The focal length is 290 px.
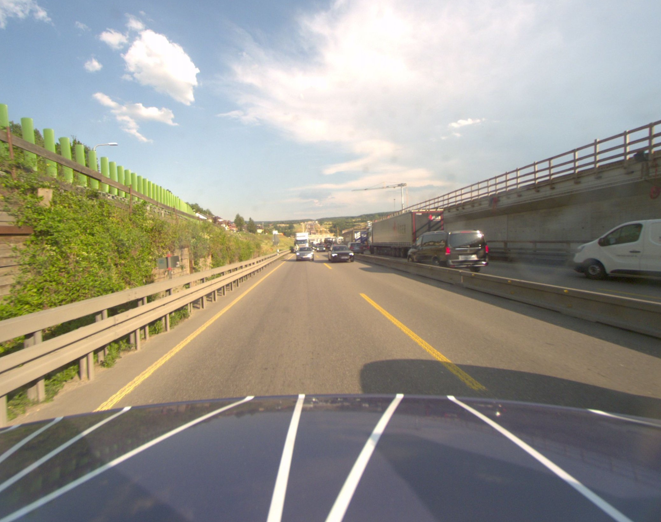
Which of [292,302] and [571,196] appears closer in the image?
[292,302]

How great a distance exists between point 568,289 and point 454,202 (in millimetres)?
22483

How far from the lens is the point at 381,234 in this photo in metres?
34.1

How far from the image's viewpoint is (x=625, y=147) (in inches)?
583

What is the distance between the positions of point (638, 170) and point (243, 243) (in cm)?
2222

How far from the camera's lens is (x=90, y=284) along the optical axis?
4263mm

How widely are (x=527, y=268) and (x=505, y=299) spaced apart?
9.81m

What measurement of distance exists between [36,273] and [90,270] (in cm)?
69

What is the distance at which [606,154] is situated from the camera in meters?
15.6

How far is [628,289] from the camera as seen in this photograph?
8.77 ft

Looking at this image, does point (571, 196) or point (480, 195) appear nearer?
point (571, 196)

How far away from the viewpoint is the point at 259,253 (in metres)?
30.0

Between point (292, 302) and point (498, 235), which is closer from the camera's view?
point (292, 302)

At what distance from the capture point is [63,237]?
4.11 m

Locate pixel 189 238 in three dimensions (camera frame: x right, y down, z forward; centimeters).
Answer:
(-499, -79, 969)

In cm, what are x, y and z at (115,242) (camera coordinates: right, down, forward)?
(-433, -37, 539)

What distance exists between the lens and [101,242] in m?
5.15

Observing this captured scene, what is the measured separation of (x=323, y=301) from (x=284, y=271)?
1042 cm

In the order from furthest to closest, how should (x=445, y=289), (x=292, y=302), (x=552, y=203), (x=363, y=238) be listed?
1. (x=363, y=238)
2. (x=552, y=203)
3. (x=445, y=289)
4. (x=292, y=302)

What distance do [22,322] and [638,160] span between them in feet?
69.8

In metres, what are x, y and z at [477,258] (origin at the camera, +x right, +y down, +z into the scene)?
(5.81, -0.15, 12.40)

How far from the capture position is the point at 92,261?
4450 mm

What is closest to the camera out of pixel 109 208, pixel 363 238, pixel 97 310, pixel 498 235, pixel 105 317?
pixel 105 317
